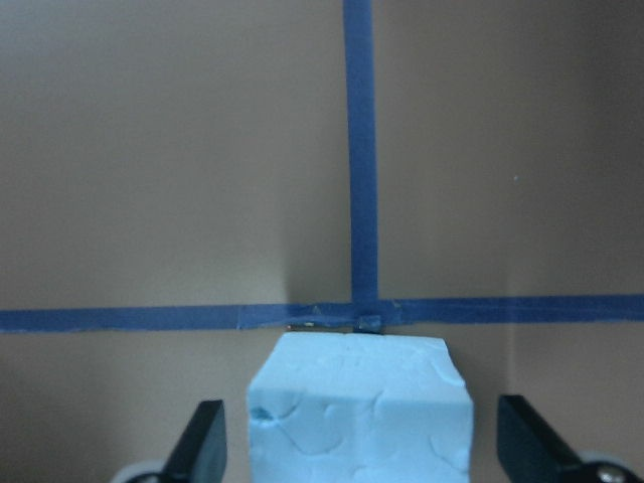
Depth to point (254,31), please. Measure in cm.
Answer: 17.8 cm
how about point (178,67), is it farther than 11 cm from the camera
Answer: Yes
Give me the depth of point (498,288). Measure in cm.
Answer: 17.3 cm
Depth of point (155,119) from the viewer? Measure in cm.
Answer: 18.6 cm
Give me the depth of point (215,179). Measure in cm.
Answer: 18.4 cm
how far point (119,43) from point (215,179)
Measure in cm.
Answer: 6.6 cm
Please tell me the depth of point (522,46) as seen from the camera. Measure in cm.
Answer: 16.6 cm
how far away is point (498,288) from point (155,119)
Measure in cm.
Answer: 14.8 cm
